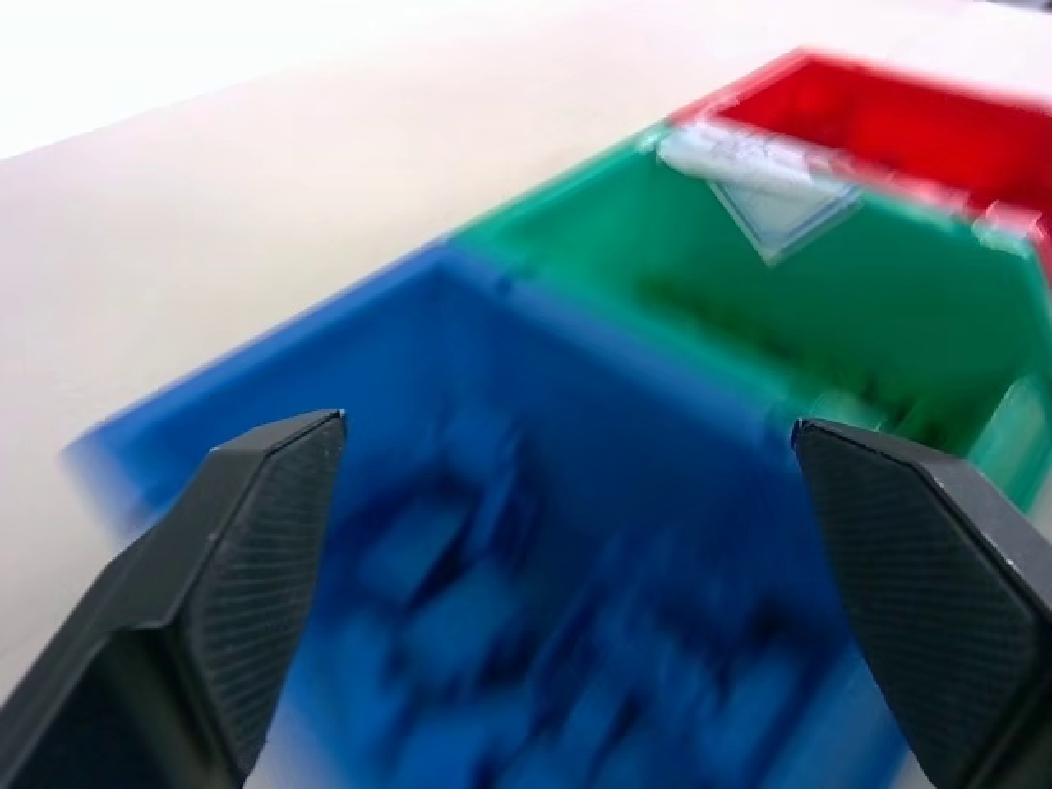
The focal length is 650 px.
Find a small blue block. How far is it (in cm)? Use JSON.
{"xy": [403, 559], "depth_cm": 18.7}
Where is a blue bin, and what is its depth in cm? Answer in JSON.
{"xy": [576, 587], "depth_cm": 17.9}
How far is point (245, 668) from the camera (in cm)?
6.6
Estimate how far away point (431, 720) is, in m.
0.15
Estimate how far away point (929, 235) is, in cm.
20.8
